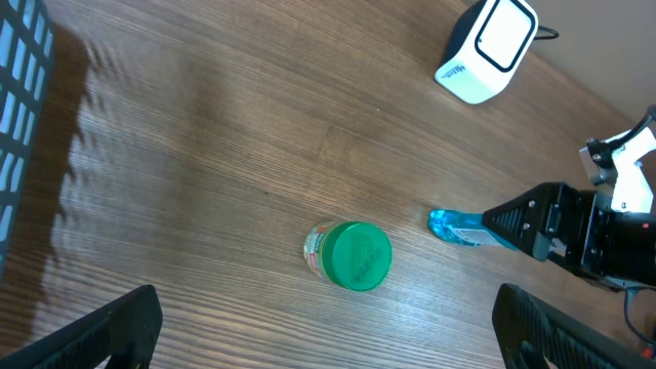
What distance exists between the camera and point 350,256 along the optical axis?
0.310m

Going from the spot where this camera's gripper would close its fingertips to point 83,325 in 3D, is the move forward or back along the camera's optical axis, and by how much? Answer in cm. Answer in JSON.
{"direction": "back", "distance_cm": 2.6}

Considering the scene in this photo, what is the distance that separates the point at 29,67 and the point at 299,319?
32.9 cm

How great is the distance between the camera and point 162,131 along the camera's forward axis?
1.099 ft

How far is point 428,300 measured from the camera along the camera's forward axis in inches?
17.38

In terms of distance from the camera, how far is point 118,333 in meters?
0.077

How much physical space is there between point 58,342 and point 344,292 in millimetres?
354

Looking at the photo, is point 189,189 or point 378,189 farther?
point 378,189

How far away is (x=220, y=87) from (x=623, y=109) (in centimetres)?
75.6

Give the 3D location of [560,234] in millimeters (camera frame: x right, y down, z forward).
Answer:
(196, 42, 279)

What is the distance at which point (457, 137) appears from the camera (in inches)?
19.11

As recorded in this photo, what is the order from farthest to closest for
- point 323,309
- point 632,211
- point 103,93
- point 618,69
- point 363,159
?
point 618,69
point 363,159
point 323,309
point 103,93
point 632,211

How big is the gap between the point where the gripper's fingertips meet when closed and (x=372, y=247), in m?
0.229

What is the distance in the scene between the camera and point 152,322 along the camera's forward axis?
91mm

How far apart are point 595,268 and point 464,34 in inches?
12.53

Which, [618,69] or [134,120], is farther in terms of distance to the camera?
[618,69]

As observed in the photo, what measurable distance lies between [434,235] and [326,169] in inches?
7.03

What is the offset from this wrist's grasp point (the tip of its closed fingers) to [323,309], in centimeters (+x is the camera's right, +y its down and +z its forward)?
(-0.5, 11.0, 28.9)

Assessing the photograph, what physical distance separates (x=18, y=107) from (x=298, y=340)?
32.5 cm

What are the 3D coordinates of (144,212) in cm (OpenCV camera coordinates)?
(-18.0, 2.7, 32.2)

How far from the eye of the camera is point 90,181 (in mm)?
308

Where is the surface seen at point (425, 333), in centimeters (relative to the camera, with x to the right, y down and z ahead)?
(12.8, 19.6, 43.5)

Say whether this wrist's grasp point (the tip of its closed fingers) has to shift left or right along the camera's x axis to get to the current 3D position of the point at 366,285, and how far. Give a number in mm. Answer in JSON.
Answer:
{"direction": "right", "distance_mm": 37}

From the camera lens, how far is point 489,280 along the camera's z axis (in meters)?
0.486

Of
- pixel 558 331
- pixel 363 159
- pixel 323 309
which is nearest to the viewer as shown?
pixel 558 331

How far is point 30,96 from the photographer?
253mm

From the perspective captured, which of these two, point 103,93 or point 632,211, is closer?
point 632,211
